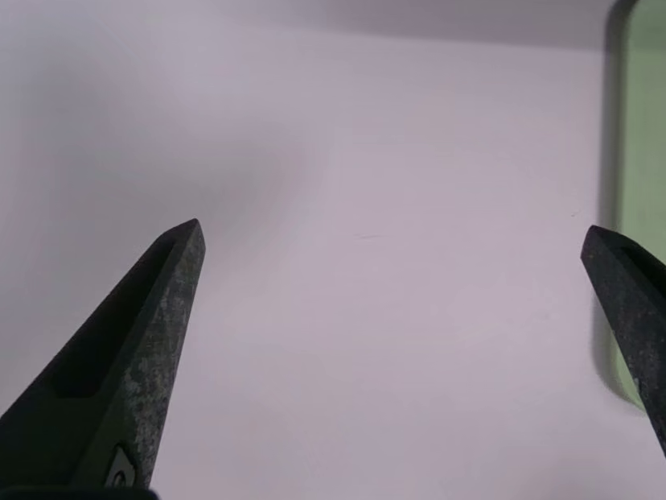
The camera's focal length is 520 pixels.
(1) Is it the surface at 600,256 or the surface at 615,189 that's closer to the camera?
Solution: The surface at 600,256
(2) How far apart, point to point, are the surface at 615,189 and the surface at 484,157? In inches, please. Round it.
Solution: Roughly 3 in
(3) The surface at 579,174 closer than 20 in to the lens?
Solution: Yep
(4) Estimate the distance between the camera and the surface at 505,280. In inches, please. Round it.
Solution: Roughly 12 in
(5) If I'm looking through this camera, how far away is the surface at 298,15? In inches, please. Round it.
Solution: Roughly 13 in
(6) What distance is the surface at 484,157 from the camera at? In inches, please. Round it.
Solution: Roughly 13 in
(7) From the camera, how far is the surface at 612,46? In inches, please. Round it.
Solution: Roughly 13 in
(8) Not the pixel distance, the real one: how far is the surface at 612,46 from the surface at 600,256? In inches, please. Round it.
Solution: Roughly 11 in
